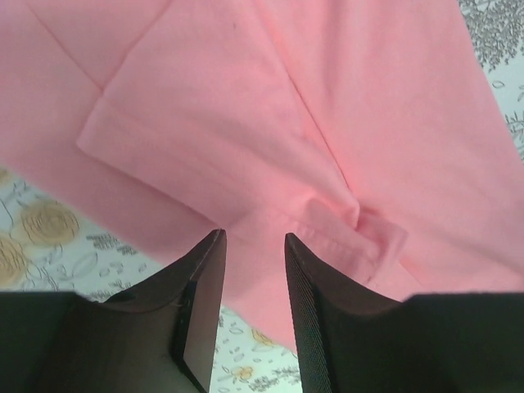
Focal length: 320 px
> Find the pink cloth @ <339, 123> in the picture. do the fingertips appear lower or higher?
lower
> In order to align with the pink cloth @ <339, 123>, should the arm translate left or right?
right
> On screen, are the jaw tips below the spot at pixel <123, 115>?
yes
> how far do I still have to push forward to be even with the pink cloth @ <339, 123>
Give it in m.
0.06
